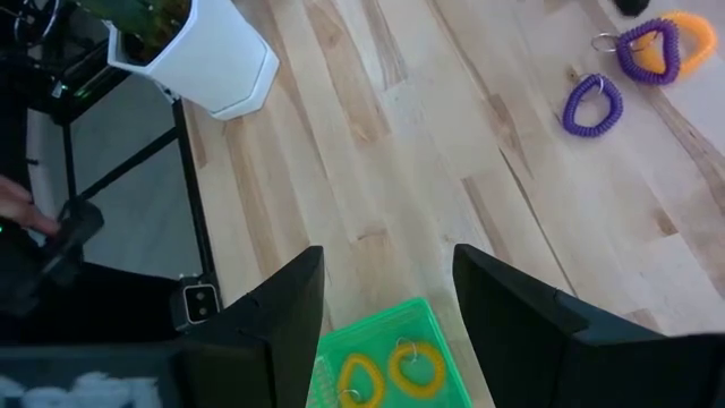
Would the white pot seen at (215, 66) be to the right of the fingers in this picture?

no

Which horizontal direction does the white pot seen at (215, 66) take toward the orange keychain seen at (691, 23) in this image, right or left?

right

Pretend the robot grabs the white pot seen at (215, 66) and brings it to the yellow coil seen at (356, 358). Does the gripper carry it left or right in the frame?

right

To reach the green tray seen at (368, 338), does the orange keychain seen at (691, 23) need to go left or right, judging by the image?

left

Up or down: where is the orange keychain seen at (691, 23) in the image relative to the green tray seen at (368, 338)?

up

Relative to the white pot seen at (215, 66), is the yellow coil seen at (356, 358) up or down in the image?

down

